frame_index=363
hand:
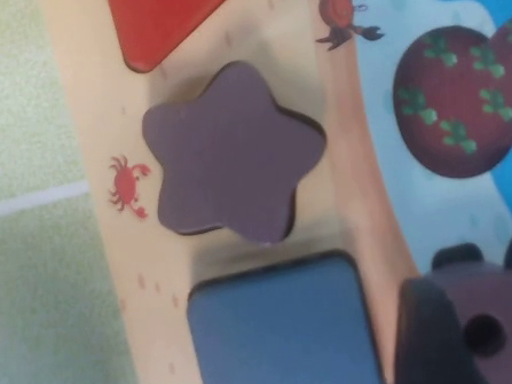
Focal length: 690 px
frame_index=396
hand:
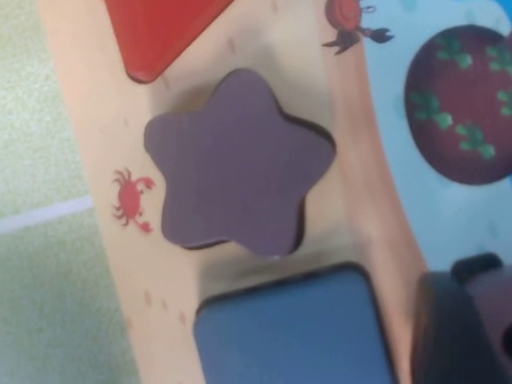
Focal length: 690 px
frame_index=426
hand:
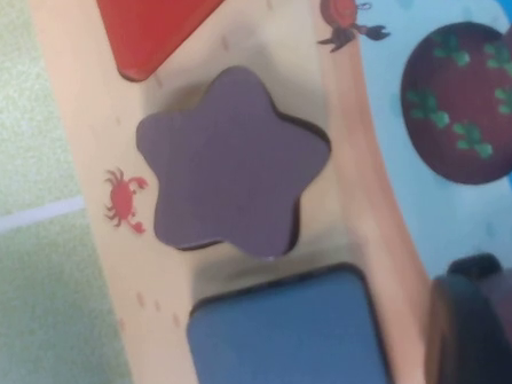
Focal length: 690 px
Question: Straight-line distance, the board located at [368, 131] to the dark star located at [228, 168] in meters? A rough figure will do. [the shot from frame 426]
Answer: 0.03 metres.

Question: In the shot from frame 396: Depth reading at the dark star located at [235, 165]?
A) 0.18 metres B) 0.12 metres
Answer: B)

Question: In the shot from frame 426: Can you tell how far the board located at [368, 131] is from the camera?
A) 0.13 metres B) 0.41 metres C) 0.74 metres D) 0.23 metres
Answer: A)

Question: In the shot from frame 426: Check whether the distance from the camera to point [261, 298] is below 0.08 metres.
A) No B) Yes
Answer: A)

